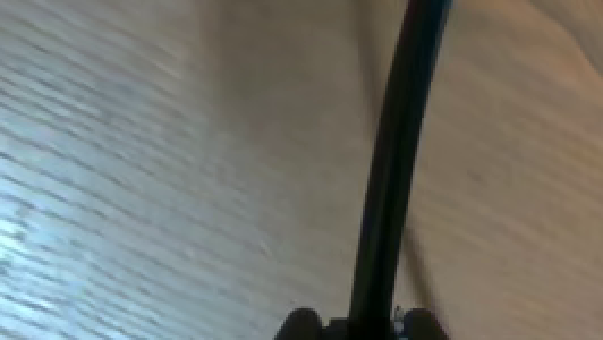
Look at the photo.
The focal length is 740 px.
Please compute the straight-line distance between pixel column 579, row 134 and pixel column 112, row 241.
1) 8 centimeters
2) 13 centimeters
=> 2) 13 centimeters
Give me the direct distance from pixel column 470, row 112 to pixel column 75, row 268.
1) 7 centimeters
2) 25 centimeters
3) 11 centimeters
4) 17 centimeters
=> 3) 11 centimeters
How far apart, point to point, are pixel column 205, row 64 and pixel column 98, row 332?
1) 7 centimeters
2) 2 centimeters
3) 3 centimeters
=> 1) 7 centimeters
Tell me how far into the scene pixel column 579, row 134 sits, measured from the camera.
1) 21 centimeters
2) 13 centimeters
3) 53 centimeters
4) 33 centimeters
=> 1) 21 centimeters
So is pixel column 94, row 264 further from the camera than 40 centimeters, would you say?
1) Yes
2) No
=> 2) No
What's the depth to pixel column 75, row 268?
1) 7 centimeters
2) 12 centimeters
3) 19 centimeters
=> 3) 19 centimeters
